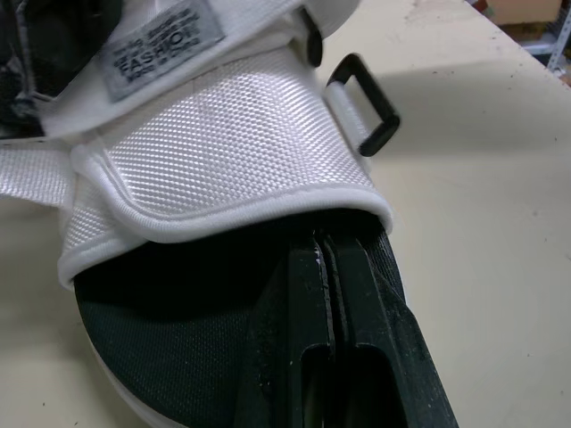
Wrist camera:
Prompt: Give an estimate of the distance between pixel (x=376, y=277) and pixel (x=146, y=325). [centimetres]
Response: 6.9

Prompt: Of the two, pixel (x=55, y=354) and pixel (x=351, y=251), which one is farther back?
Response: pixel (x=55, y=354)

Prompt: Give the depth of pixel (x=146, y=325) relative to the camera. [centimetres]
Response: 10.1

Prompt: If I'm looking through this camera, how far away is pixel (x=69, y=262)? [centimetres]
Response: 10.0

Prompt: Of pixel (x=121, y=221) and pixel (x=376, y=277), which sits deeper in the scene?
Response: pixel (x=121, y=221)

